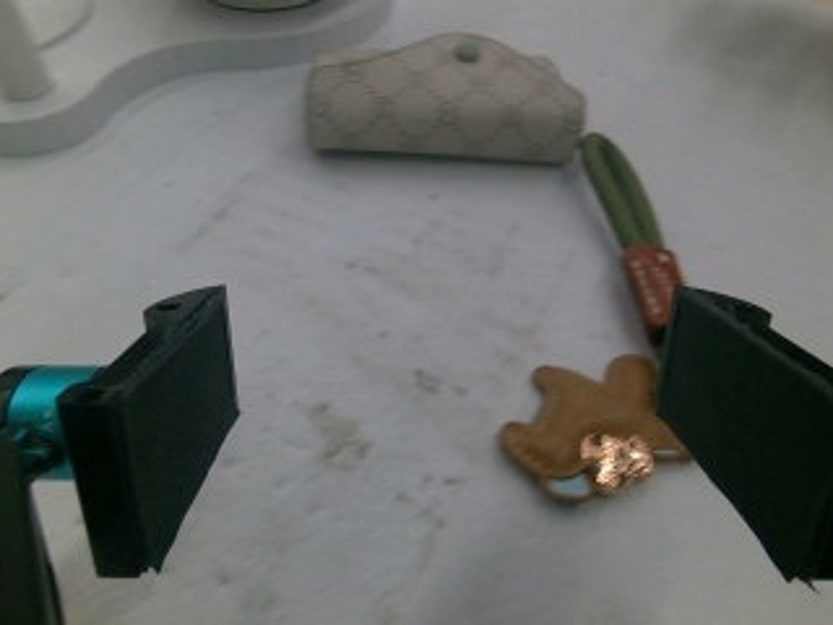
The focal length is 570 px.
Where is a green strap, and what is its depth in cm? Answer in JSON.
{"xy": [615, 180], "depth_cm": 21.2}
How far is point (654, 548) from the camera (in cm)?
14.0
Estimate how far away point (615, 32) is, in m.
0.32
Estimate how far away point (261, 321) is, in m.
0.18
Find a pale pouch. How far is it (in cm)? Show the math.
Location: (451, 97)
Edges: (308, 87), (583, 103)
Apparent size = √((583 - 308)² + (103 - 87)²) = 275 px
True size ≈ 10.5 cm
Distance from the camera = focal length · true size / apparent size = 570 · 10.5 / 275 = 21.8 cm
